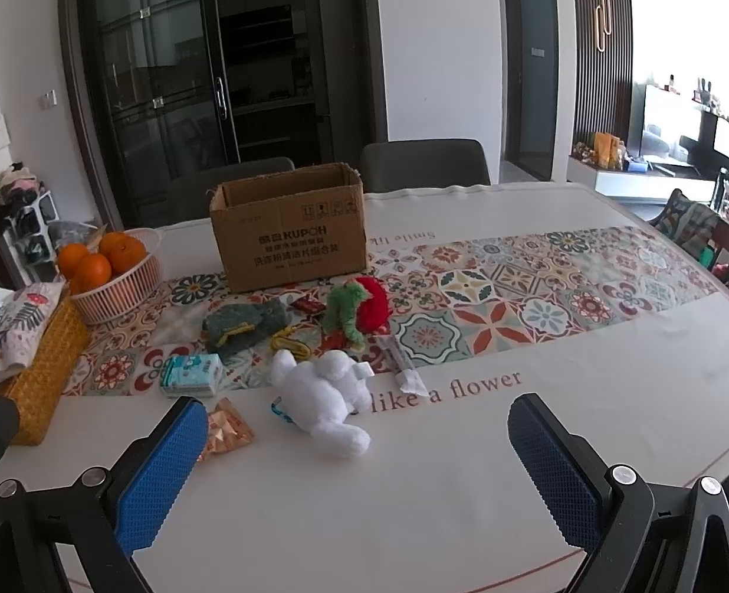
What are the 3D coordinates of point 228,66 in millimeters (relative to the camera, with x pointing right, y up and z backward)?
(-697, 1187, -1512)

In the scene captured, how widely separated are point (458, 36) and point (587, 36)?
1646mm

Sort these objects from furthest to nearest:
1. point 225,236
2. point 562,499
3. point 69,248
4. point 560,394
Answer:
point 69,248, point 225,236, point 560,394, point 562,499

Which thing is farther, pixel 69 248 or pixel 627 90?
pixel 627 90

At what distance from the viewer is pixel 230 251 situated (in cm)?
52.9

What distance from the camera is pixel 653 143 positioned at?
7.691 feet

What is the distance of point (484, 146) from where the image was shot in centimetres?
168.0

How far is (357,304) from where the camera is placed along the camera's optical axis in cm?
45.3

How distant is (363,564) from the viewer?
0.814 ft

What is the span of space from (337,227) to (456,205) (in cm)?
39.5

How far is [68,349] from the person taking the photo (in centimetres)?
43.8

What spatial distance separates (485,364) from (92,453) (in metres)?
0.508

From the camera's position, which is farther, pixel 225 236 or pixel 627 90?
pixel 627 90

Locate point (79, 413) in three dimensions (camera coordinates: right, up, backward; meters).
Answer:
(-0.400, -0.167, -0.375)

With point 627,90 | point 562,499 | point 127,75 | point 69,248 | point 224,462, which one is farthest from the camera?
point 627,90

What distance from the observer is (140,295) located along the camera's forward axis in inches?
22.48

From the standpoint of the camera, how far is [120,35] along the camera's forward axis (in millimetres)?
1145

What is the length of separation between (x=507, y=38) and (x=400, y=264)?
3.829m

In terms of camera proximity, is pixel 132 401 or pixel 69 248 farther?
pixel 69 248

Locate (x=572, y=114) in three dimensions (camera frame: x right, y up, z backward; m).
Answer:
(1.700, 1.465, -2.337)

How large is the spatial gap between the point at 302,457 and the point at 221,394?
0.141m

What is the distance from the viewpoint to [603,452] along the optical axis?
0.989 ft

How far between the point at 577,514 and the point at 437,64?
1785mm
